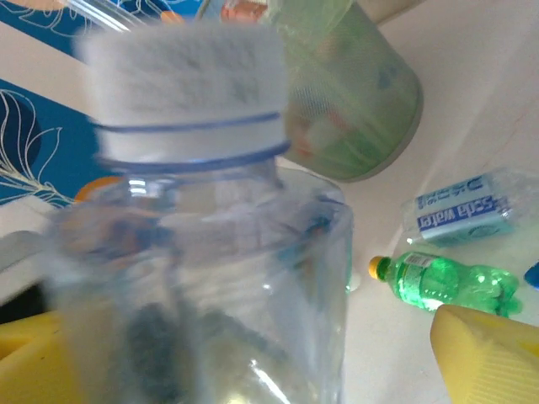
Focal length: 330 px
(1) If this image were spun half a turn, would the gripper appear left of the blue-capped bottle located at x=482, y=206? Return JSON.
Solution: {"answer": "no"}
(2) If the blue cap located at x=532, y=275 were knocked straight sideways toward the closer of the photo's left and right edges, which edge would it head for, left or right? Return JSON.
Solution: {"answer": "right"}
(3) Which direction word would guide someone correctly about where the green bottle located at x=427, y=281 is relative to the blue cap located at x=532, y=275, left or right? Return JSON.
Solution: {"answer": "left"}
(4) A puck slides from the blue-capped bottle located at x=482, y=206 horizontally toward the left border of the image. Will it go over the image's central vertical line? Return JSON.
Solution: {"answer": "yes"}
